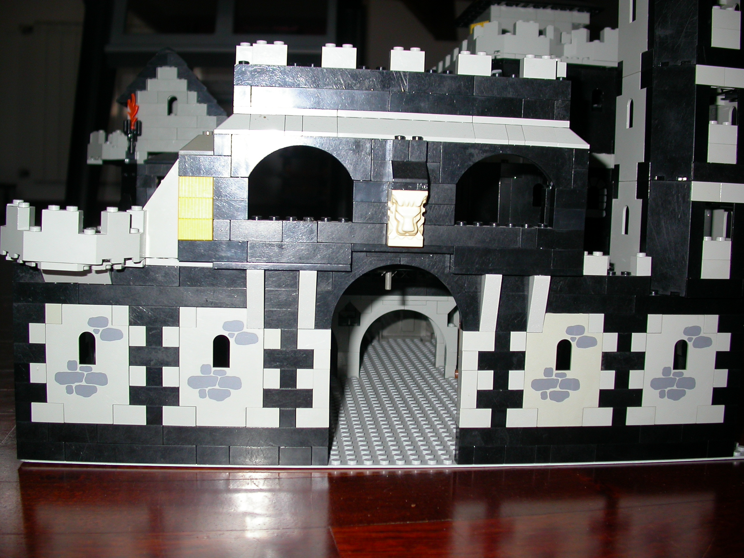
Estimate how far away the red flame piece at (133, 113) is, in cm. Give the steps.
Edges: (131, 93), (134, 129)
True size ≈ 2.7 cm
Apparent size = √((134 - 131)² + (129 - 93)²) = 36 px
Focal length ≈ 820 px
Depth = focal length × true size / apparent size = 820 × 2.7 / 36 = 61.5 cm
